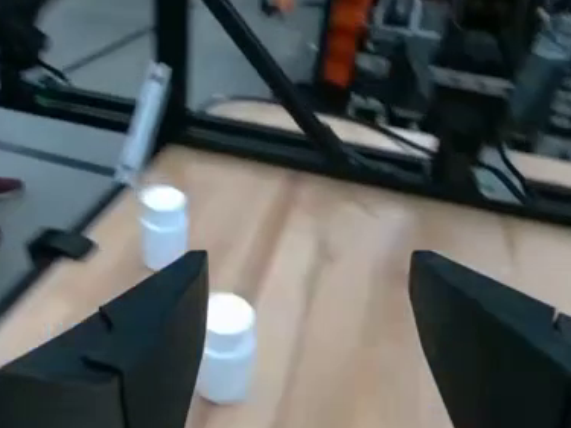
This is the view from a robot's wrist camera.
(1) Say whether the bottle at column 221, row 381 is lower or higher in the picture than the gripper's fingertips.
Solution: Lower
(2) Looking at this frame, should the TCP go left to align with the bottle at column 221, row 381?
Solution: Yes
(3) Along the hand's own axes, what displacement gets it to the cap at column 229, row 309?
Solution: Left: 0.031 meters, down: 0.133 meters, forward: 0.177 meters
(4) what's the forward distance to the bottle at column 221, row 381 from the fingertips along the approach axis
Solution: 0.166 meters
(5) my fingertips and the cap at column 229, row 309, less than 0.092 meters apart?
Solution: No
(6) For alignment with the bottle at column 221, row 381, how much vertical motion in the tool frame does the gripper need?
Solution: Down: 0.182 meters
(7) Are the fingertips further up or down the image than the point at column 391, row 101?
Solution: Down
